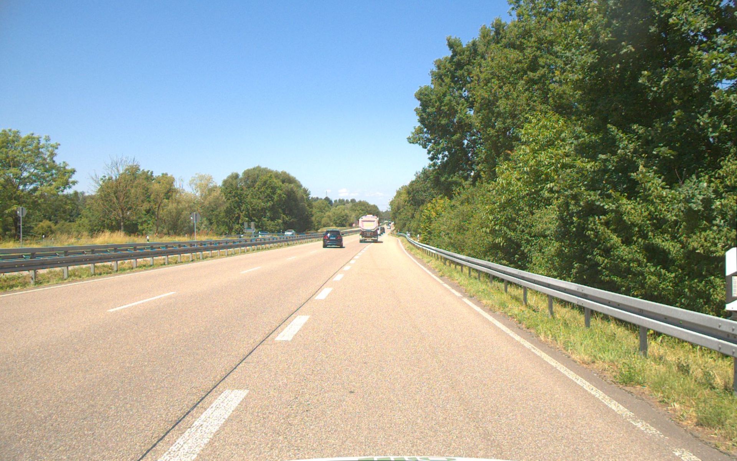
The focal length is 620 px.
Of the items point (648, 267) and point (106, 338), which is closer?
point (106, 338)

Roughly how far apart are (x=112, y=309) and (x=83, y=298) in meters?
2.77

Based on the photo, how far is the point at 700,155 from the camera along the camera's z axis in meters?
13.1

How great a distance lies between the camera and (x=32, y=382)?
646 cm

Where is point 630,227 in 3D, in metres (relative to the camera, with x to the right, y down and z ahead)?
(4.71, 0.00, 11.43)

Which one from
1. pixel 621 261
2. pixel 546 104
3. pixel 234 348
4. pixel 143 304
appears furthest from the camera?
pixel 546 104

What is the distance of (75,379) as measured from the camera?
6573 mm

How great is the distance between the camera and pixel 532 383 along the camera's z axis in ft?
21.5

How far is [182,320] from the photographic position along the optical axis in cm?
1096

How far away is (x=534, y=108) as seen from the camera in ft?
77.3

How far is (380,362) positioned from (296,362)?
3.38 feet

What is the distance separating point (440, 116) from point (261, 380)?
32.5 metres

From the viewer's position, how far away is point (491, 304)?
43.8 ft

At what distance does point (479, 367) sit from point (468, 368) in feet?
0.66

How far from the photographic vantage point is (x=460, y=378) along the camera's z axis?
6.74m

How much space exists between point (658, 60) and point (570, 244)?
194 inches

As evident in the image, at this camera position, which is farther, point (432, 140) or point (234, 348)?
point (432, 140)

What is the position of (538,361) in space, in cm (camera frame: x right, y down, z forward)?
(202, 158, 765)

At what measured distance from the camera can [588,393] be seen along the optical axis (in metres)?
6.13

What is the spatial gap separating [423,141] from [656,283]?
28.5m

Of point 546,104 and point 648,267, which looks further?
point 546,104

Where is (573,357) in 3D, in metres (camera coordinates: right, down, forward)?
(2.55, 1.59, 7.94)

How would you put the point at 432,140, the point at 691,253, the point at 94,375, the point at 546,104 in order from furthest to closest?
the point at 432,140 → the point at 546,104 → the point at 691,253 → the point at 94,375
